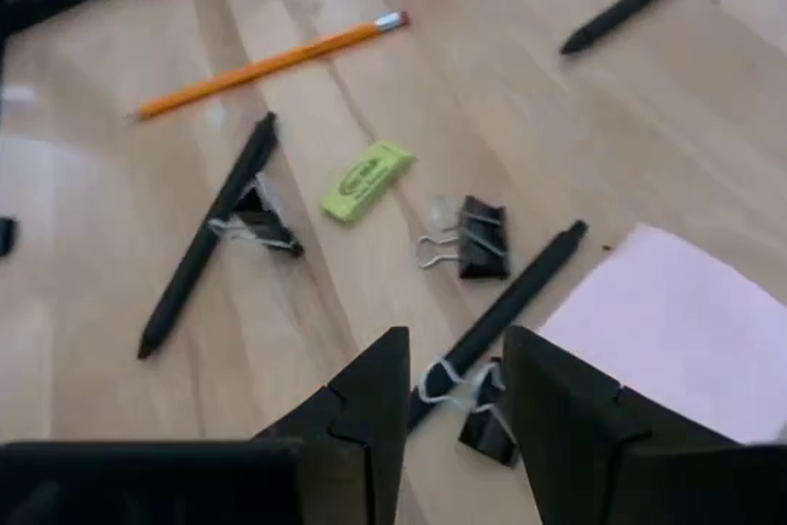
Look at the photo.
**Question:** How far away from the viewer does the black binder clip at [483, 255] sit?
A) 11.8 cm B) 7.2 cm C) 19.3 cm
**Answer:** C) 19.3 cm

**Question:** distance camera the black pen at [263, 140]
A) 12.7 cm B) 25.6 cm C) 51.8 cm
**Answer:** B) 25.6 cm

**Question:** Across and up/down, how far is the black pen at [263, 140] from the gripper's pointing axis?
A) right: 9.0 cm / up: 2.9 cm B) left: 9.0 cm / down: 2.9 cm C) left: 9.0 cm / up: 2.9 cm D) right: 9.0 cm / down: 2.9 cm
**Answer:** C) left: 9.0 cm / up: 2.9 cm

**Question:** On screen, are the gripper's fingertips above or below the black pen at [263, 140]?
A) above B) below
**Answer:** B) below

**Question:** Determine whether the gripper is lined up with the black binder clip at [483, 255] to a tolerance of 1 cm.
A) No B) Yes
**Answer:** A) No

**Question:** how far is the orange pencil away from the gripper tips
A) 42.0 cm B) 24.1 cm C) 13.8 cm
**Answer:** B) 24.1 cm

